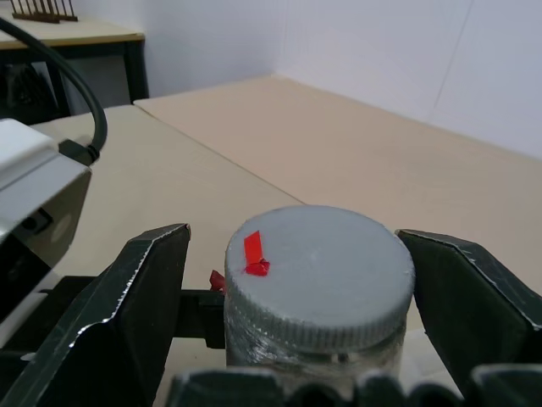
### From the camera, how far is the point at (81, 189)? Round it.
That's 11 cm.

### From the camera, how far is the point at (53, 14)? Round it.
That's 104 cm.

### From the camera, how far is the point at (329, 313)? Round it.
That's 7 cm.

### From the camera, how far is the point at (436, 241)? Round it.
That's 8 cm.

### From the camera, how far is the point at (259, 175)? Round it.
That's 44 cm.

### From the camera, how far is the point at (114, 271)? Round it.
That's 7 cm.

